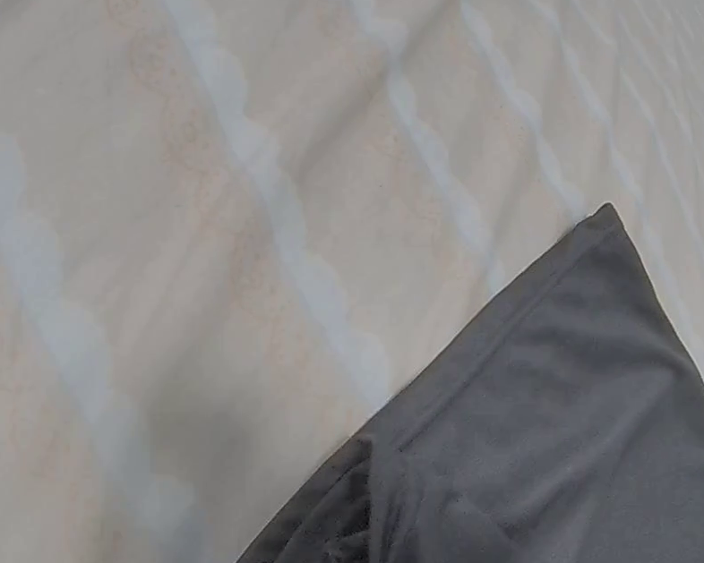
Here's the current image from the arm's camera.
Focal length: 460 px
### Could you check which is nearer to the camera, the surface at x=549, y=57 or the surface at x=407, y=473?
the surface at x=407, y=473

### Who is nearer to the camera, the surface at x=507, y=383 or the surface at x=194, y=279?
the surface at x=194, y=279

### How do the surface at x=588, y=241 and the surface at x=261, y=35 compare, which is closer to the camera?
the surface at x=261, y=35

### What is the distance between the camera and the surface at x=681, y=533?
around 7.7 inches

### In the actual world, the surface at x=588, y=241 is how far from the surface at x=681, y=533?
around 7.1 inches

